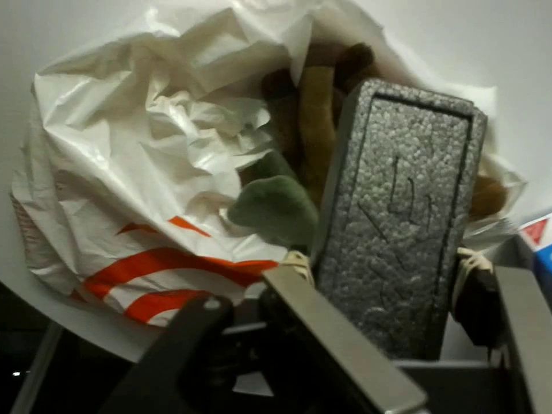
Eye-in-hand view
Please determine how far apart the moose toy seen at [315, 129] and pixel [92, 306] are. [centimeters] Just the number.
32.0
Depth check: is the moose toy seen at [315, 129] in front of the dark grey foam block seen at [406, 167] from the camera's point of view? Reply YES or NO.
NO
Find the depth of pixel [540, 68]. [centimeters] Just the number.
35.1
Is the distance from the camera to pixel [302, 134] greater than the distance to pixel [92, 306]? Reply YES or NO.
NO
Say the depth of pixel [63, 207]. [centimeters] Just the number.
34.5
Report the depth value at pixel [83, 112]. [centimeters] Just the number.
29.5
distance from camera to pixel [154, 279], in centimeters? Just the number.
38.4
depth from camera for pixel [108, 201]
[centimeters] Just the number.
33.8
